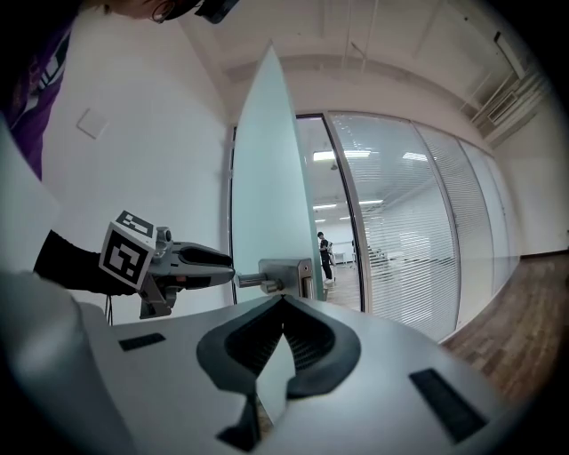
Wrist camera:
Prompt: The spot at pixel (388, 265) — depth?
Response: Approximately 78.0 centimeters.

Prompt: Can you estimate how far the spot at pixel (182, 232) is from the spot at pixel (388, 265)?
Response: Approximately 126.4 centimeters.

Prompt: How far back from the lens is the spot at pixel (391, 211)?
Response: Approximately 84.1 centimeters.

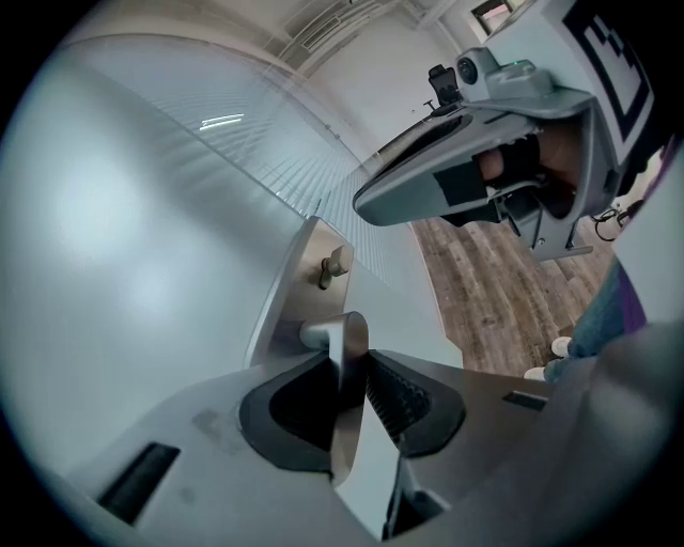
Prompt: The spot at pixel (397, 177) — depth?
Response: Approximately 8.0 centimeters.

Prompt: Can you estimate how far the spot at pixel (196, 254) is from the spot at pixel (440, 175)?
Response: Approximately 25.9 centimeters.

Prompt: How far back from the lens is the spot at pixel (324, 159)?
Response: Approximately 59.9 centimeters.

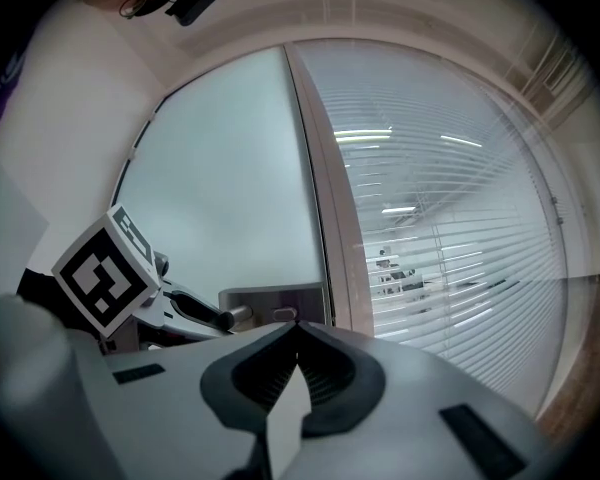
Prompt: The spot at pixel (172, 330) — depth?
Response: Approximately 9.8 centimeters.

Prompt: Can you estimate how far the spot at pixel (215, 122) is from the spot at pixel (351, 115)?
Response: Approximately 42.4 centimeters.

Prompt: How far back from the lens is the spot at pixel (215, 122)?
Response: Approximately 39.5 centimeters.

